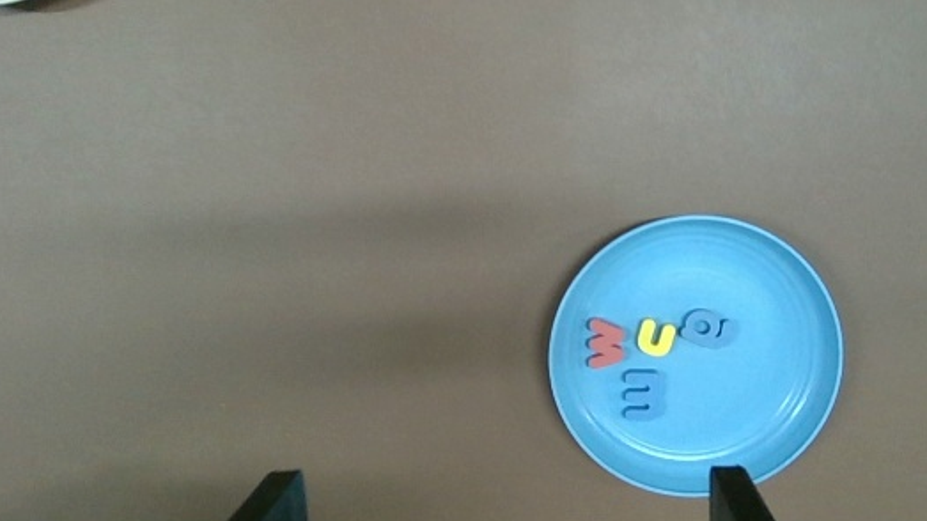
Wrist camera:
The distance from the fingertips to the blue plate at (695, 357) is 34 cm.
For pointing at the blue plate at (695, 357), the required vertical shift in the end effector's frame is down.
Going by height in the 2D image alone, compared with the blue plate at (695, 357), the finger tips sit lower.
